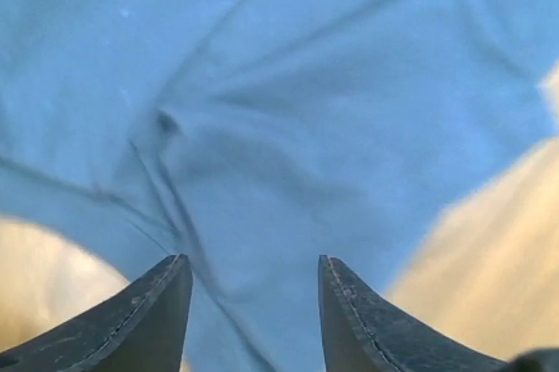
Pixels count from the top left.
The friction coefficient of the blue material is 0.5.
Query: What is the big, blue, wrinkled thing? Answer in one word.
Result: Cloth
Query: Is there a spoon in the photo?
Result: No, there is no spoon in the photo.
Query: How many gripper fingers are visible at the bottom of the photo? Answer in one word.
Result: Two
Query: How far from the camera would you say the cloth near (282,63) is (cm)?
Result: 26.2
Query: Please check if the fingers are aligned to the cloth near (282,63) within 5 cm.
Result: yes
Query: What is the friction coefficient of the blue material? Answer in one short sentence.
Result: The friction coefficient of the blue material is 0.5.
